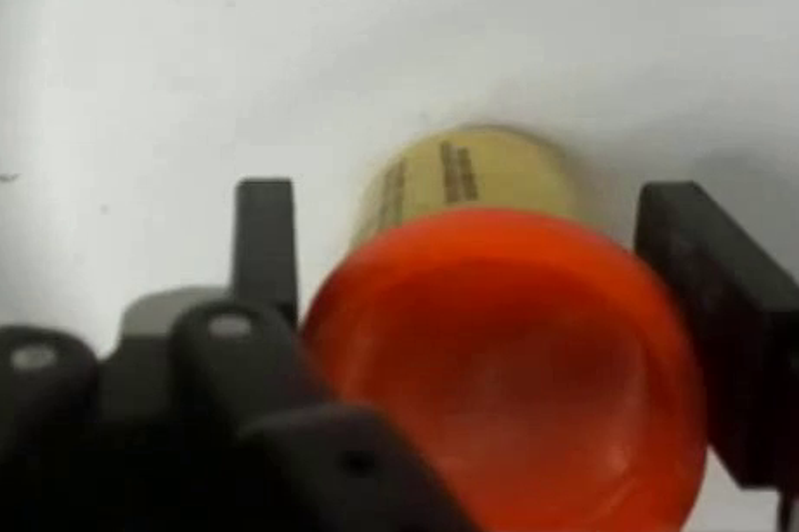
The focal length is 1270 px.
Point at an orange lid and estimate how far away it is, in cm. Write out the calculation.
Pixel: (493, 324)
Edges: (386, 232), (689, 510)
Size in the image = sqrt((689 - 386)^2 + (510 - 232)^2) = 411 px
Real size: about 4.6 cm
Distance from the camera = focal length * real size / size in the image = 1270 * 4.6 / 411 = 14.2 cm
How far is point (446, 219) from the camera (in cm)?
14.7
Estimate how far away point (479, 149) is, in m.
0.188
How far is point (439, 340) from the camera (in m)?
0.146
